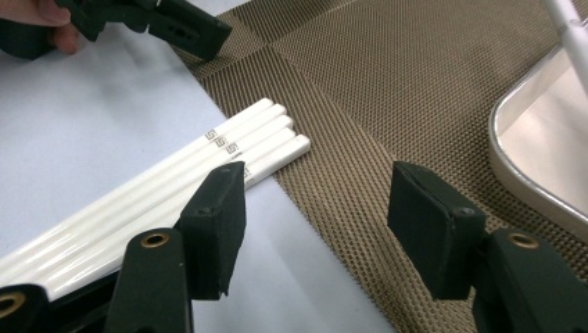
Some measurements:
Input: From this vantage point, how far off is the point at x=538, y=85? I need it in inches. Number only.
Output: 5.4
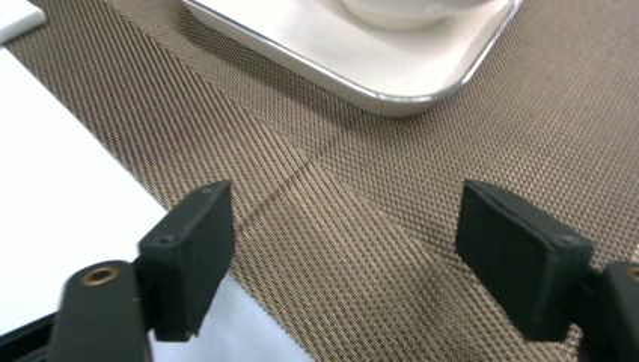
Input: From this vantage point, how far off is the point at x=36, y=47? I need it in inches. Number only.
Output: 6.2
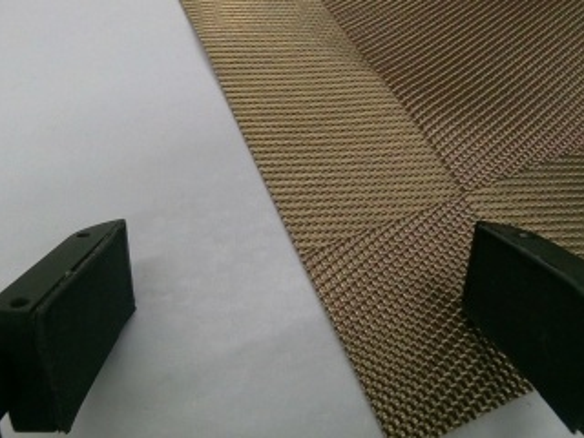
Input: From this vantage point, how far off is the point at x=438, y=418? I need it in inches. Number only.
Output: 3.6
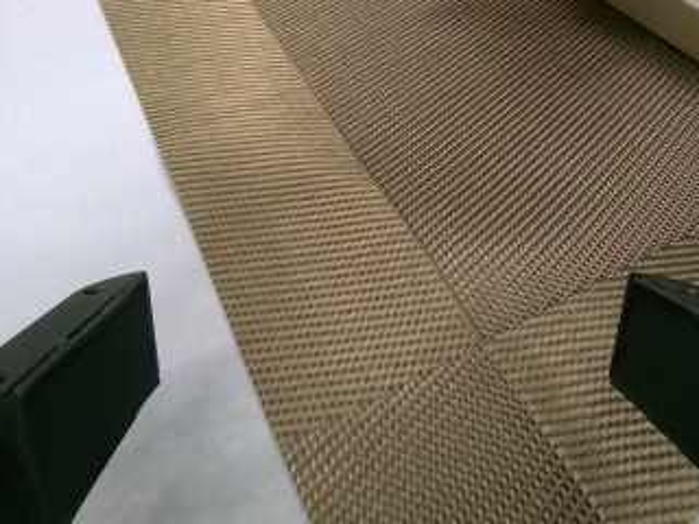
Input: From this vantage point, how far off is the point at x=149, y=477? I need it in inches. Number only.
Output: 3.9
